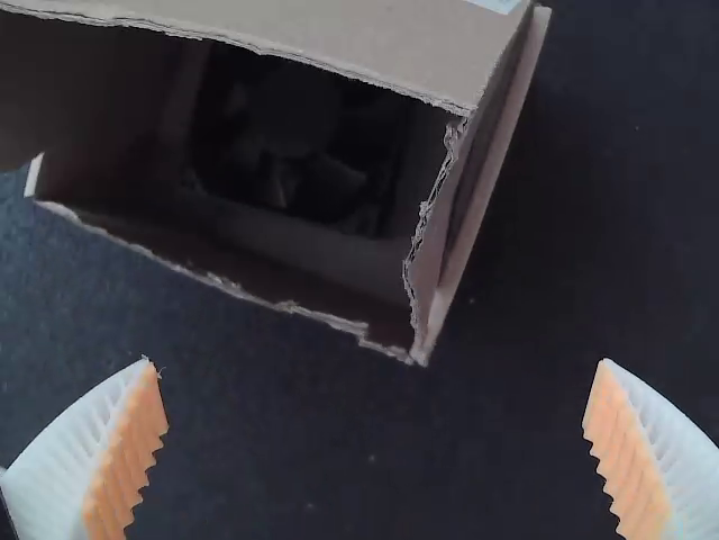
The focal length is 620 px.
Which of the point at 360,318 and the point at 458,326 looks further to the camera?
the point at 458,326

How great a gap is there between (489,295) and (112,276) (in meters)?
0.194

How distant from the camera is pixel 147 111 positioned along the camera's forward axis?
27.9 cm

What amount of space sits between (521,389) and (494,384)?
1.3 centimetres

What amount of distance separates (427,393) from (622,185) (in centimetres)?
13.5

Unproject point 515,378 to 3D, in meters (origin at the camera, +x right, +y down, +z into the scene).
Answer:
(0.069, 0.044, 0.280)

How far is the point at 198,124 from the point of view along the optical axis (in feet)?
0.940

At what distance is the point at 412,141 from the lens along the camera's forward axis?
27.5cm

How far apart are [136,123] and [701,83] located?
0.281 metres

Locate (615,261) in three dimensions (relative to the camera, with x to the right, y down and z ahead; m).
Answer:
(0.115, -0.010, 0.268)

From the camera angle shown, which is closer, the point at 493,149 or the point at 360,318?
the point at 493,149

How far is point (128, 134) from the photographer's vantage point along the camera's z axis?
271 millimetres

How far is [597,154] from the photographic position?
264 millimetres

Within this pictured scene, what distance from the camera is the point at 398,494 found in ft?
0.957

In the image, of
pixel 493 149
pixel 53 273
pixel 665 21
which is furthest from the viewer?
pixel 53 273

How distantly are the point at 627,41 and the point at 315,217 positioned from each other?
17.6cm

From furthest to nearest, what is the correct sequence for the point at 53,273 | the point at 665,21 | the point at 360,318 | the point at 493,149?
the point at 53,273, the point at 665,21, the point at 360,318, the point at 493,149

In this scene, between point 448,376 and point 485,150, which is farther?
point 448,376

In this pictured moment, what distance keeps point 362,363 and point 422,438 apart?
0.046 metres

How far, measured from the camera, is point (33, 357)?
12.70 inches

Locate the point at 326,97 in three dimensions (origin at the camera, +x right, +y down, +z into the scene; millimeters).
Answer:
(-19, -84, 268)

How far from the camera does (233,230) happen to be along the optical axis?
0.960ft

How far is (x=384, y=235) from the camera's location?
0.923 ft
